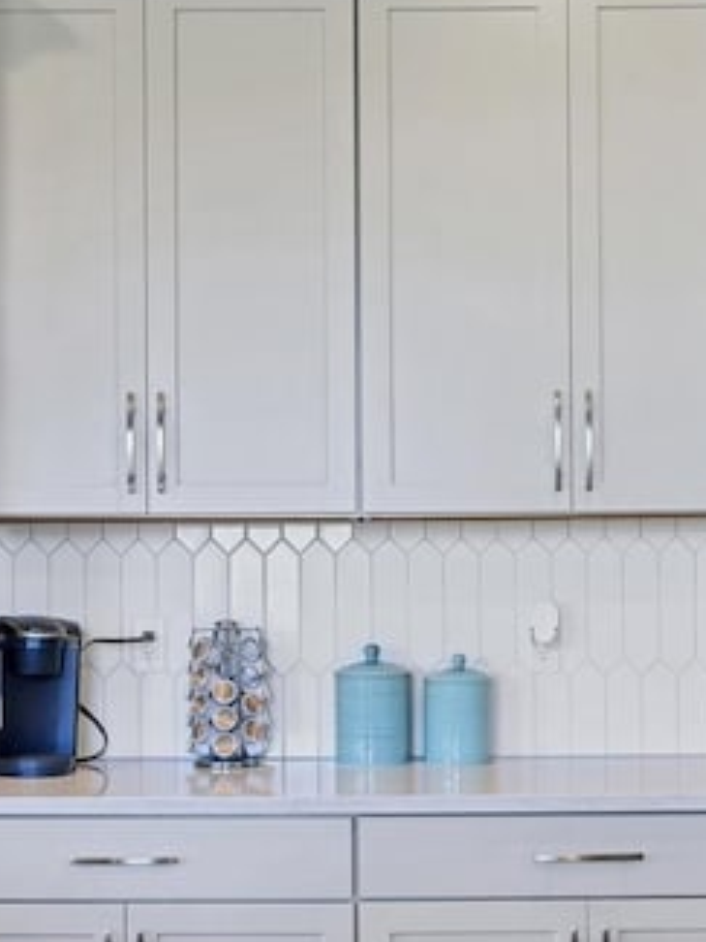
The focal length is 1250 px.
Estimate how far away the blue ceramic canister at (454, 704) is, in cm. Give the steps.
Opposite edges: (458, 654), (458, 766)
True size ≈ 22.6 cm
Size in pixels = 766 - 654 = 112 px
Depth = focal length × true size / size in pixels = 1250 × 22.6 / 112 = 252.2 cm
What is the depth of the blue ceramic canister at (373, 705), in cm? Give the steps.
Opposite edges: (372, 643), (372, 767)
True size ≈ 24.8 cm
Size in pixels = 767 - 643 = 124 px
Depth = focal length × true size / size in pixels = 1250 × 24.8 / 124 = 250.0 cm
